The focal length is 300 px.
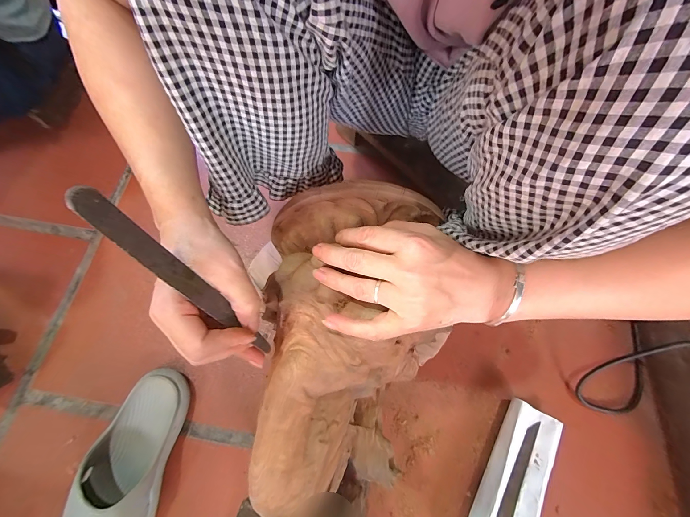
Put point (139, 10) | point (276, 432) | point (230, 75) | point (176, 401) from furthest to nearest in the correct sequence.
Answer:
point (176, 401)
point (276, 432)
point (230, 75)
point (139, 10)

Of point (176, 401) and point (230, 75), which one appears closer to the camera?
point (230, 75)

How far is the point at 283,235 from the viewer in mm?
344

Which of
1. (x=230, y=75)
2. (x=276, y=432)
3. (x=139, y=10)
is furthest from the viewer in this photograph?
(x=276, y=432)

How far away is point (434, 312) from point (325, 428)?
0.478ft

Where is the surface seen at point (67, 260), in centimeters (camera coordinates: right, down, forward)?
(-46.2, 0.3, 49.7)

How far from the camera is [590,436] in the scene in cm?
41.9

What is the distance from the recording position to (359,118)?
0.36 metres

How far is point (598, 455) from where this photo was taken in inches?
16.30

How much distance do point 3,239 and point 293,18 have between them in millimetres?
656

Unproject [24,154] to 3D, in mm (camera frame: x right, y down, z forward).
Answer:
(-601, -195, 562)

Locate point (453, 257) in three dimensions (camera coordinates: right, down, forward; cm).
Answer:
(8.2, -0.1, 22.6)

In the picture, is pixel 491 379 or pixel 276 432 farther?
pixel 491 379

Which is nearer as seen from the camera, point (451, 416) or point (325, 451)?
point (325, 451)

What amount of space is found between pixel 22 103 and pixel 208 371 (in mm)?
562

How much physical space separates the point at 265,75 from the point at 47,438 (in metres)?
0.55

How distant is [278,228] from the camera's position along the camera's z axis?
343 mm

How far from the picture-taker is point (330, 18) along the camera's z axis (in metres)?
0.19

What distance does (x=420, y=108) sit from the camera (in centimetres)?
38.8

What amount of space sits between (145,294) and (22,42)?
45.4 centimetres

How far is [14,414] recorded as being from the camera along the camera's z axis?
42.6 centimetres

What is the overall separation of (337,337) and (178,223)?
15.8 centimetres

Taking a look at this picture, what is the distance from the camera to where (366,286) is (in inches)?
8.95
